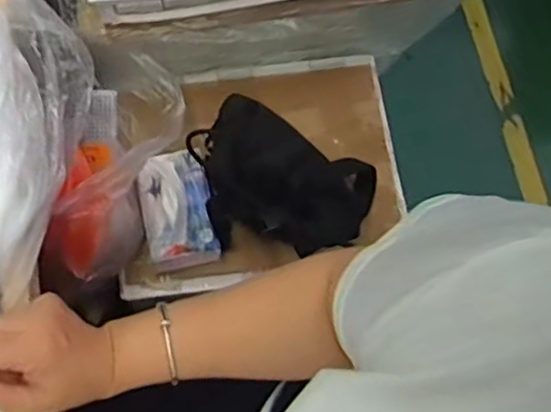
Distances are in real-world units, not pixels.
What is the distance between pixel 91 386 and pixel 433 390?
11.66 inches

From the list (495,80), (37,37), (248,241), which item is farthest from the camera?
(495,80)

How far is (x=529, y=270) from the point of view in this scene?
0.789ft

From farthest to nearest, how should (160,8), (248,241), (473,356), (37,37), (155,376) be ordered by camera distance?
(248,241), (160,8), (37,37), (155,376), (473,356)

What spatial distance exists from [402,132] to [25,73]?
45.50 inches

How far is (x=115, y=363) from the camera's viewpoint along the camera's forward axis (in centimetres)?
48.5

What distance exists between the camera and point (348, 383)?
0.950 feet

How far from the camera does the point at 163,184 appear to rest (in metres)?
0.82

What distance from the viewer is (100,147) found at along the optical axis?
0.81 metres

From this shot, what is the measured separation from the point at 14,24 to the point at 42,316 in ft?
0.88

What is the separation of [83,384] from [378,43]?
715 millimetres

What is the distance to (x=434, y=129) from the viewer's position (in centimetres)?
149.0

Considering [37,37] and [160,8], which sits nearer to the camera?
[37,37]

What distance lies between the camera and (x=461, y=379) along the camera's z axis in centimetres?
24.5

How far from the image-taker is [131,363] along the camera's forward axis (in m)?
0.49

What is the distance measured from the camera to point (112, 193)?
2.455ft

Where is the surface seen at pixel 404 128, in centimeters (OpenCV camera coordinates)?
(30.3, -18.4, 154.8)

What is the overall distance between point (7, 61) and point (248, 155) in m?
0.36

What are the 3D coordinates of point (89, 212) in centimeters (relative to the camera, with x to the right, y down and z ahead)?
(-21.5, 0.8, 73.2)

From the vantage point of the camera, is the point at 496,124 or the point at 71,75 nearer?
the point at 71,75

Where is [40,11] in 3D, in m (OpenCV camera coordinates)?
(-0.211, -0.174, 0.555)

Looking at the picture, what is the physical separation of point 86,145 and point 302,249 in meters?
0.31
